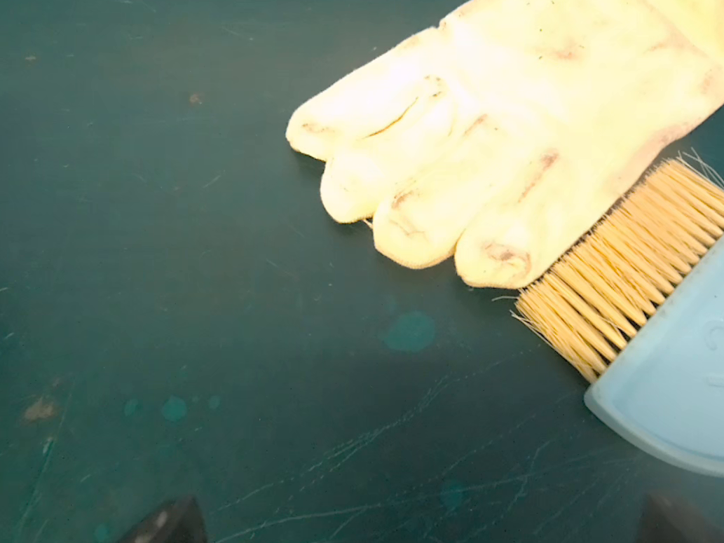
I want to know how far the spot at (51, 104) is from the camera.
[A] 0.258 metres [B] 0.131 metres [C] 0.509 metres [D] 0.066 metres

A

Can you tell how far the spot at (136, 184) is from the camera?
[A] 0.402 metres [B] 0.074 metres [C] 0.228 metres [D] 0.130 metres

C

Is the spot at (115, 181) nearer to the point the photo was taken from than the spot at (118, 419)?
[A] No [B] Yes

A

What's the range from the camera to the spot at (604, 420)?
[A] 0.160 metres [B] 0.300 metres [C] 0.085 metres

A

